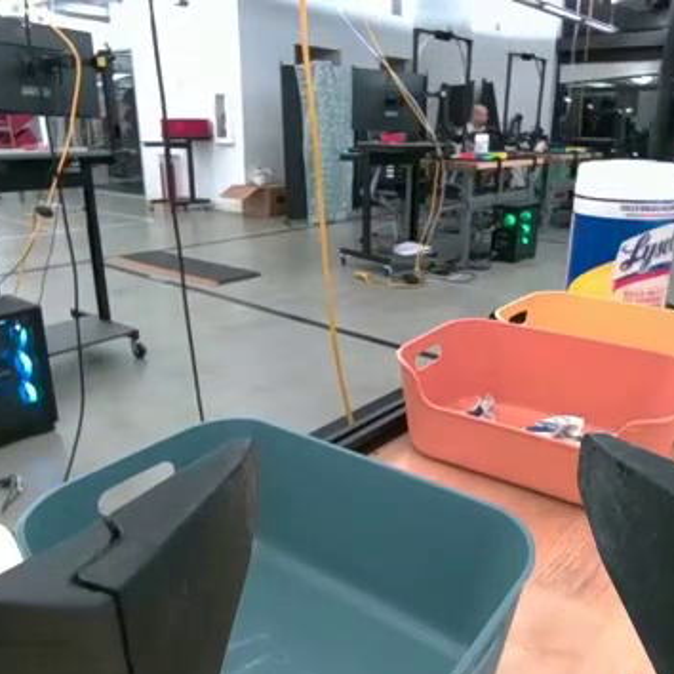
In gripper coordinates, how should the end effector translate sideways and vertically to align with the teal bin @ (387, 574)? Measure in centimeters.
right: 0.5 centimeters, down: 16.1 centimeters

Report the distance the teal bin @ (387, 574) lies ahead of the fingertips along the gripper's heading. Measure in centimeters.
16.1 centimeters

